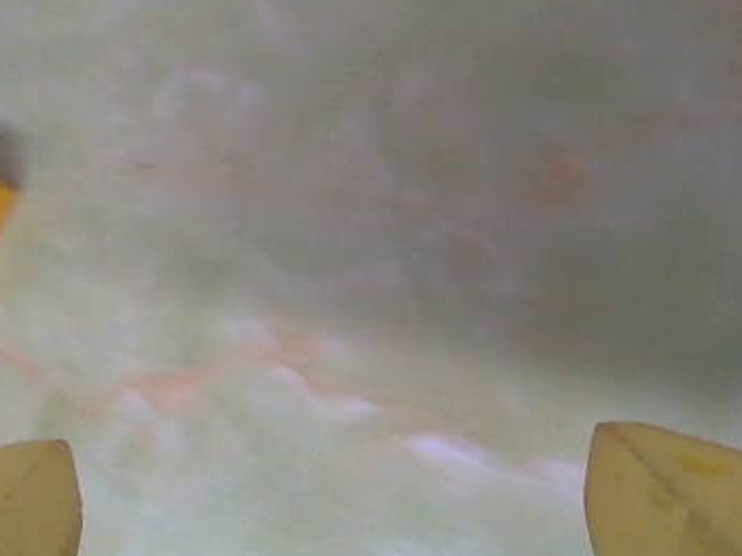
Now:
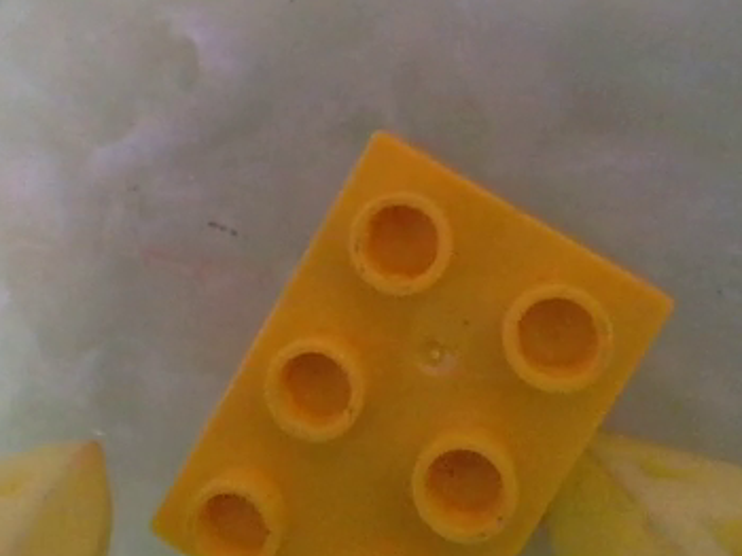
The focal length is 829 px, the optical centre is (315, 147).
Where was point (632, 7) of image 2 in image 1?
out of view
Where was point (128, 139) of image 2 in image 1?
out of view
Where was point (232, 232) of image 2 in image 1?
out of view
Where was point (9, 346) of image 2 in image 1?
out of view
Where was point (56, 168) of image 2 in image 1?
out of view
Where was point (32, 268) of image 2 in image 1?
out of view
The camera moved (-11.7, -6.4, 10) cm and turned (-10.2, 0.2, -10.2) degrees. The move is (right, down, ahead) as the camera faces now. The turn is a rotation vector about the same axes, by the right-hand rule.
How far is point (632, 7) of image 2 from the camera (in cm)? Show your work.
Match in image 1: out of view, so can't triangulate
Estimated depth ≈ 9.4 cm
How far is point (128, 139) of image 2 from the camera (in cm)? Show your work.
Match in image 1: out of view, so can't triangulate
Estimated depth ≈ 10.7 cm
